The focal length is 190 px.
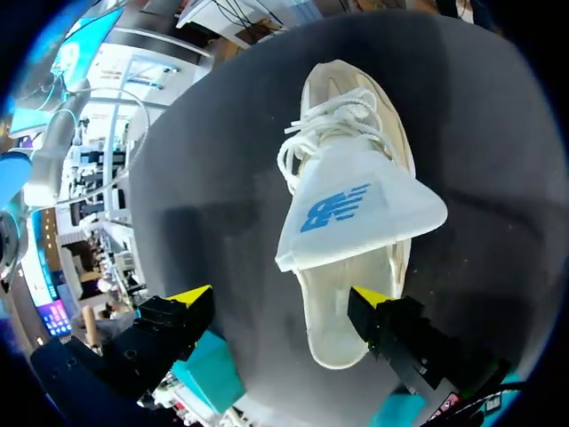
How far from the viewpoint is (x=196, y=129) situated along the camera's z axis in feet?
1.087

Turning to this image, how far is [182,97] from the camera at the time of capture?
0.354 m

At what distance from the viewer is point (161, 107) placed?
3.468 feet

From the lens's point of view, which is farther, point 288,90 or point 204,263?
point 204,263

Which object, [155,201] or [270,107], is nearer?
[270,107]

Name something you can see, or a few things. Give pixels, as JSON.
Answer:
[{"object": "shoe", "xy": [356, 151]}]

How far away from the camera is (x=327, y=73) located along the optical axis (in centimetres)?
13.2

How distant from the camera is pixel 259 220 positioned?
275mm

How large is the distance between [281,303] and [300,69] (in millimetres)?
353

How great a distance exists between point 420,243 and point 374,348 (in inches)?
6.03

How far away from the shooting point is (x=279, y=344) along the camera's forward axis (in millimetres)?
297

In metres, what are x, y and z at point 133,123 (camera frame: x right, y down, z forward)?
(-2.787, -1.768, 2.351)

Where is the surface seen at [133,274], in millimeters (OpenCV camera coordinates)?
(-2065, 785, 1916)

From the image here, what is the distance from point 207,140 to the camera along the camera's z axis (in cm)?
31.4

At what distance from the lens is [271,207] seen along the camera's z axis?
0.853 ft

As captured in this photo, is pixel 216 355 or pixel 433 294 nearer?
pixel 433 294

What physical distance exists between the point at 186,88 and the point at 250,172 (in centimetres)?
208.1

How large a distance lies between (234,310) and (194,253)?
0.157 metres
